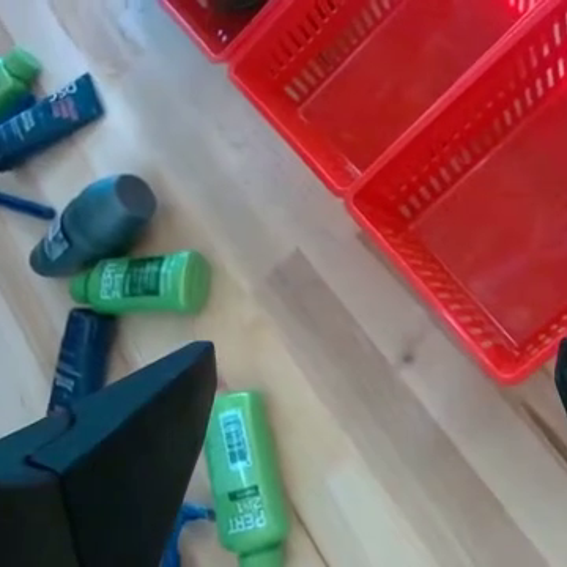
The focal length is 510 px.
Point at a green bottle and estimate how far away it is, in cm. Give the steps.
Position in the image: (249, 503)
Edges: (212, 486), (279, 475)
Apparent size = √((279 − 212)² + (486 − 475)²) = 68 px
Real size ≈ 3.5 cm
Distance = focal length × real size / apparent size = 510 × 3.5 / 68 = 26.2 cm
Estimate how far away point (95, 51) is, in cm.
41.0
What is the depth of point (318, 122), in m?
0.318
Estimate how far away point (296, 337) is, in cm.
30.0
